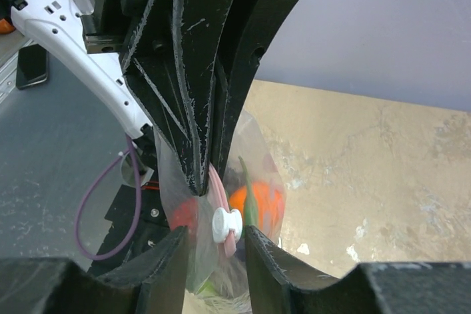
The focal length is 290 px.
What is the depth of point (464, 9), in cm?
43.1
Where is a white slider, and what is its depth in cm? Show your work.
Pixel: (226, 223)
Edges: (212, 225), (242, 225)
Apparent span = 242 - 212 = 30 px
Actual span ≈ 1.3 cm
Distance = focal length × actual span / apparent span = 290 × 1.3 / 30 = 12.6 cm
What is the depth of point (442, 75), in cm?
52.3
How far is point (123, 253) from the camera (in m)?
0.437
